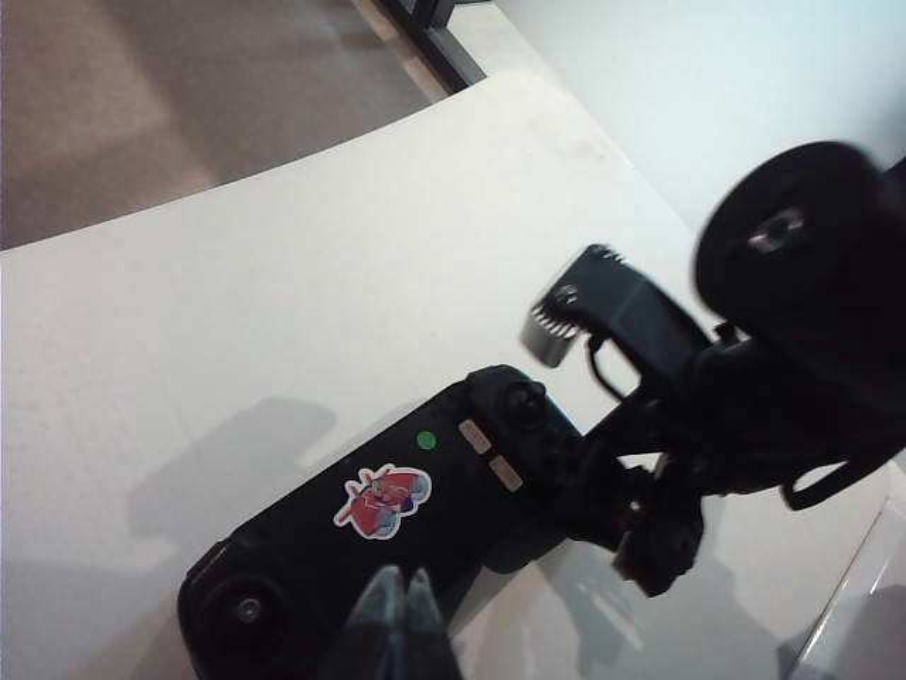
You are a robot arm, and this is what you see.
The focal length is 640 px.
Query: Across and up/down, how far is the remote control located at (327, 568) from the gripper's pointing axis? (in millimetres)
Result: 55mm left and 154mm down
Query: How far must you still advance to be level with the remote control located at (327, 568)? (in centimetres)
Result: 14.2cm
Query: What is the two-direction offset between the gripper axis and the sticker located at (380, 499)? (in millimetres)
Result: 35mm left and 144mm down
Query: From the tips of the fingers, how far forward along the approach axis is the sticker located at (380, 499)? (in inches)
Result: 7.0in
